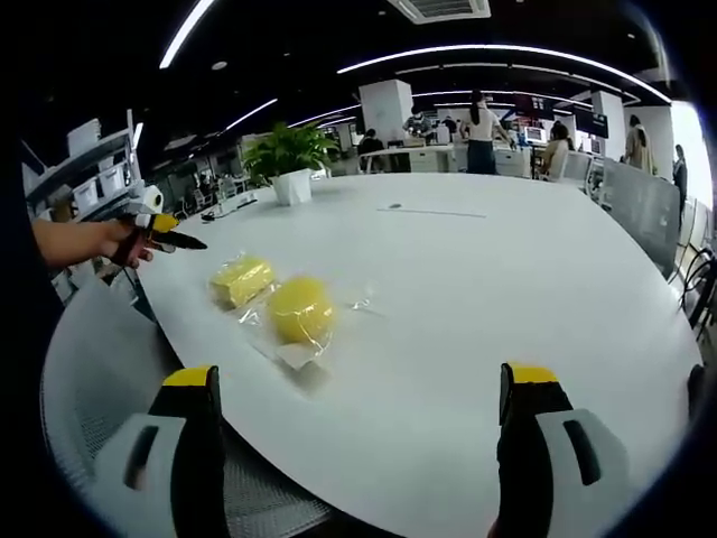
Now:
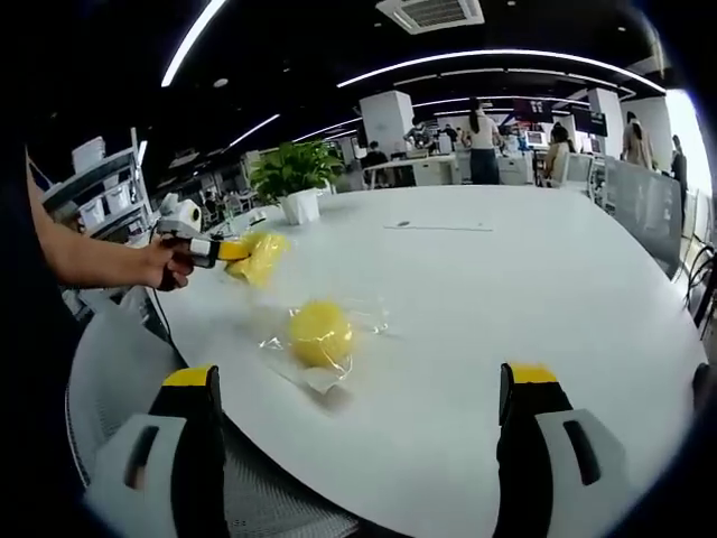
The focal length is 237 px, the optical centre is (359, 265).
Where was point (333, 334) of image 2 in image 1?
[312, 309]
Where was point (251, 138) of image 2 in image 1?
[248, 122]
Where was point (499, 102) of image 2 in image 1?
[500, 97]
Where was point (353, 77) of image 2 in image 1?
[354, 64]
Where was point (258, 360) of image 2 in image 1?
[235, 335]
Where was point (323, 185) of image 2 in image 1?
[317, 167]
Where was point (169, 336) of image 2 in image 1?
[153, 314]
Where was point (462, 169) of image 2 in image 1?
[458, 160]
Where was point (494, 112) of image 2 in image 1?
[495, 107]
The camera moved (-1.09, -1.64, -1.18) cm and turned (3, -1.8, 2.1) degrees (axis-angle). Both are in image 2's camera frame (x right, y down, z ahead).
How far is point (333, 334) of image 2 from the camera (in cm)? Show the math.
Match in image 1: (312, 309)
Lens distortion: small
With the camera's turn undone = (312, 309) rotated by (-3, 1.8, -2.1) degrees = (321, 323)
Shift in x = 321 - 333 = -12 px
Pixels from centre = 321 - 359 = -38 px
Depth = (focal length * move right - pixels from centre * move ahead) / shift = (237 * (-1.09) - (-38) * (-1.18)) / (-12) = (-258.33 - 44.84) / (-12) = -303.17 / (-12) = 25.3 cm
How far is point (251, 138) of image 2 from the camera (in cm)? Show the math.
Match in image 1: (248, 122)
Lens distortion: too large to triangulate
Estimated depth: about 513.1 cm
